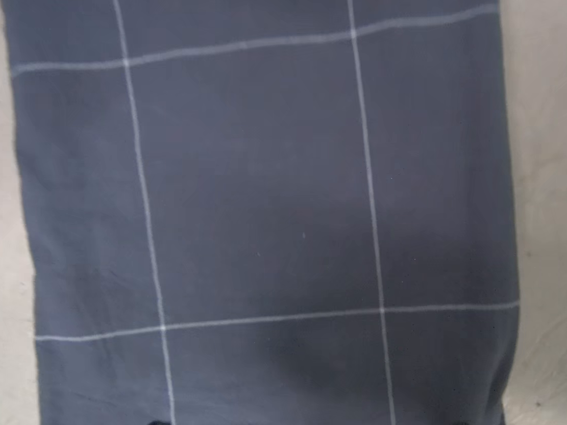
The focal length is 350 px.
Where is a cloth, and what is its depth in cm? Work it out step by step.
Location: (263, 155)
Endpoints: (30, 245), (513, 219)
Apparent size = √((513 - 30)² + (245 - 219)²) = 484 px
Physical size ≈ 20.6 cm
Depth = focal length · physical size / apparent size = 350 · 20.6 / 484 = 14.9 cm
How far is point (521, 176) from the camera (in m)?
0.143
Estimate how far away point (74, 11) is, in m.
0.137
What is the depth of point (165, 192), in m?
0.140
